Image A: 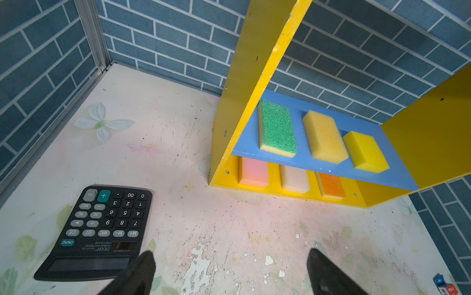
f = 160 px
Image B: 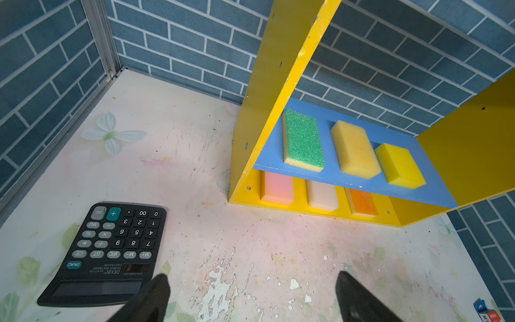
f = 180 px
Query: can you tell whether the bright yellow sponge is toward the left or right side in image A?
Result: right
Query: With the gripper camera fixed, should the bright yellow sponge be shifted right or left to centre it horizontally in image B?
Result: left
